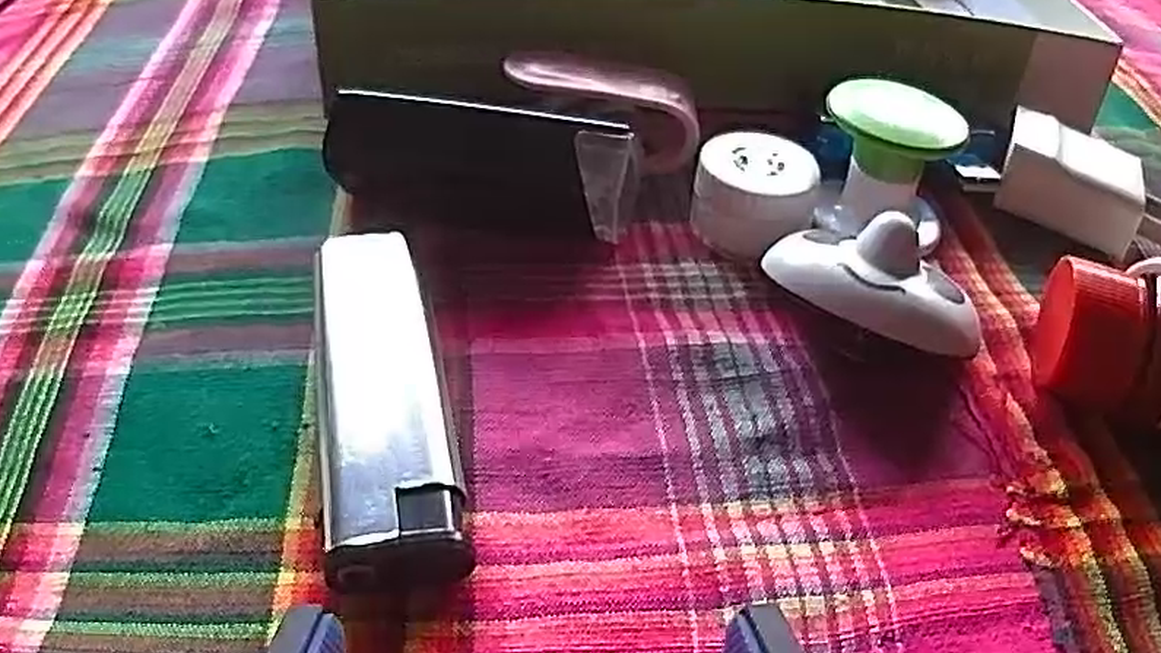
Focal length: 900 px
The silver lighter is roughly 21 millimetres across.
